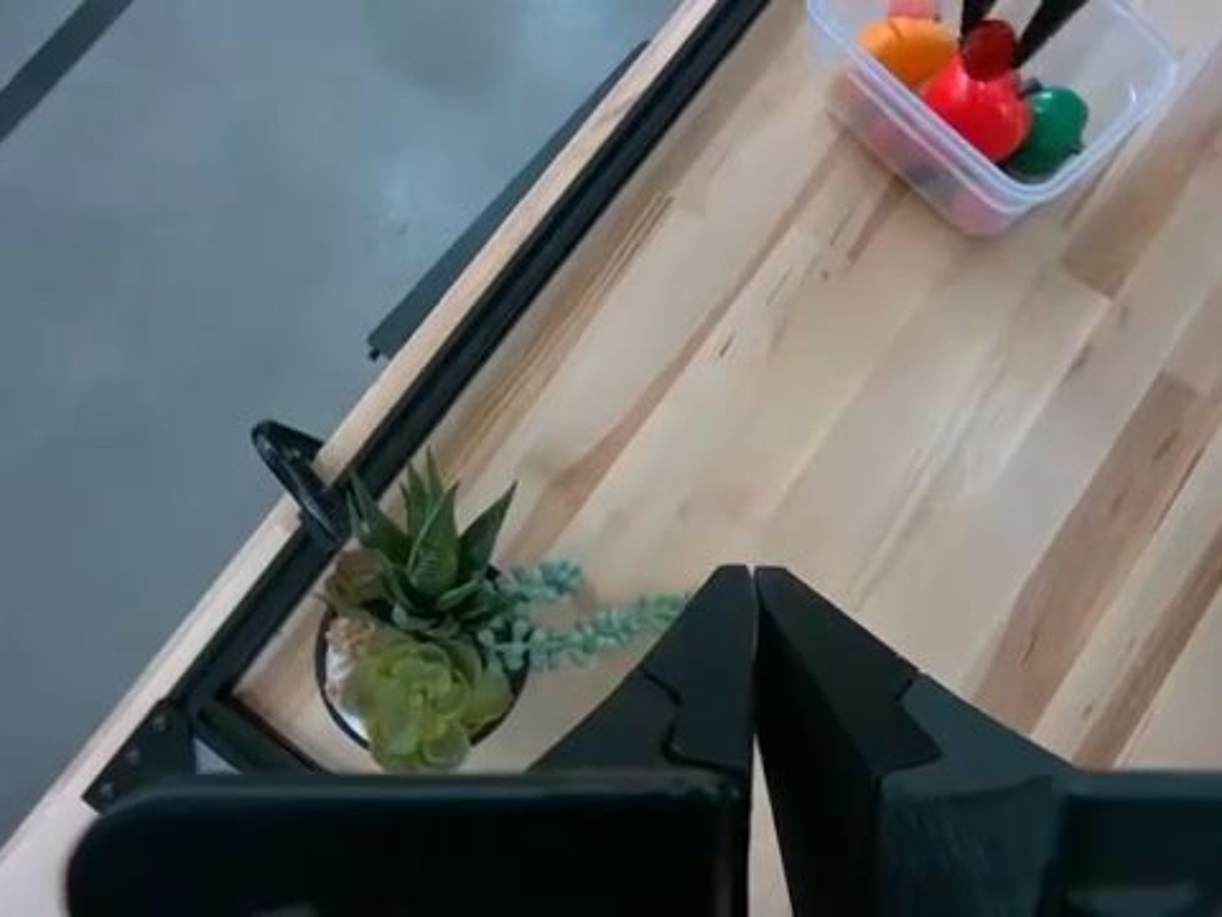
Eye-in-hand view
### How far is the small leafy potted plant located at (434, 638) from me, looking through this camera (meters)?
0.372

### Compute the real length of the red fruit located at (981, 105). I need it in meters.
0.058

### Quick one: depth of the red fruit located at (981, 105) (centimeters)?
43.6

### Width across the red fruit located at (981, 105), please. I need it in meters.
0.038

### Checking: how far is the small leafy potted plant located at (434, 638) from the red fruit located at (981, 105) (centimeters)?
38.7

